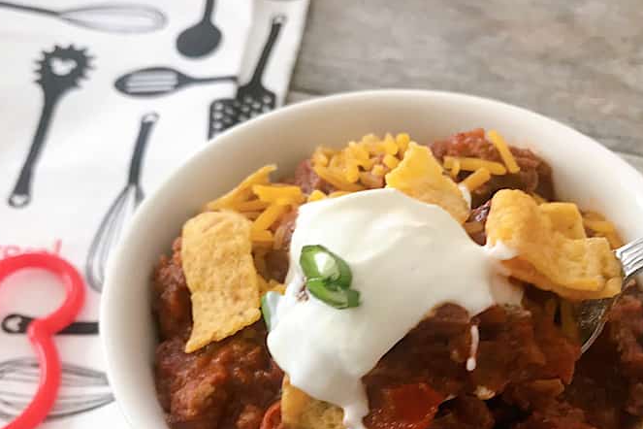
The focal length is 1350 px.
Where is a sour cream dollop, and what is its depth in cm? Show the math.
Pixel: (389, 289)
Edges: (289, 379), (450, 215)
Apparent span = √((450 − 289)² + (379 − 215)²) = 230 px
True span ≈ 4.8 cm
Distance from the camera = focal length × true span ÷ apparent span = 1350 × 4.8 ÷ 230 = 28.2 cm
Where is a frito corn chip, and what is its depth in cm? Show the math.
Pixel: (218, 276)
Edges: (217, 211), (220, 339)
Apparent span = √((220 − 217)² + (339 − 211)²) = 128 px
True span ≈ 2.9 cm
Distance from the camera = focal length × true span ÷ apparent span = 1350 × 2.9 ÷ 128 = 30.6 cm
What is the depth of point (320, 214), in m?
0.29
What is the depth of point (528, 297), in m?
0.29
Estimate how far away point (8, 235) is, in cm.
38.1
